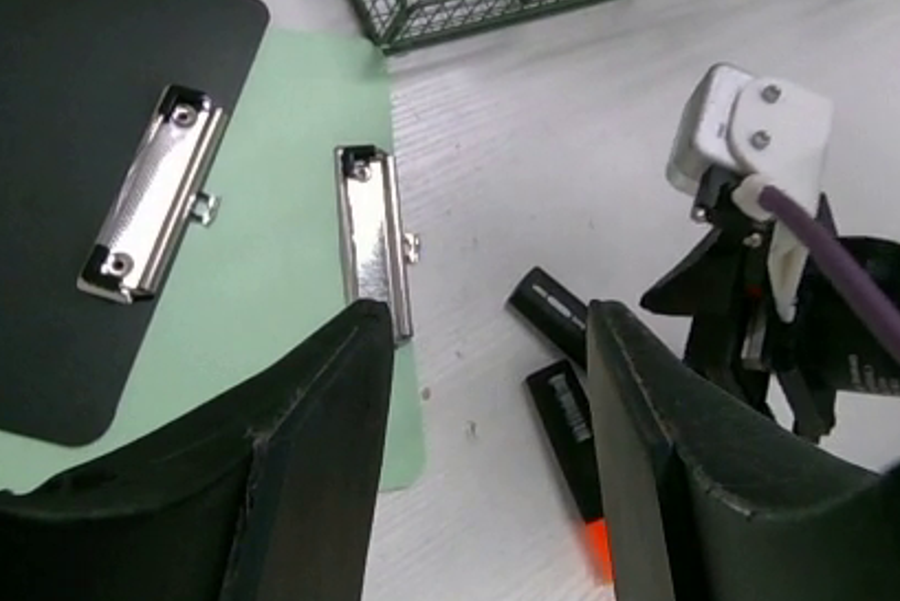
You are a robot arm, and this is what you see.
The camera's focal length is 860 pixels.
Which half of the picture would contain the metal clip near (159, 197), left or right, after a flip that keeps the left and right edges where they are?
Left

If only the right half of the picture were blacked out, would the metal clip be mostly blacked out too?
No

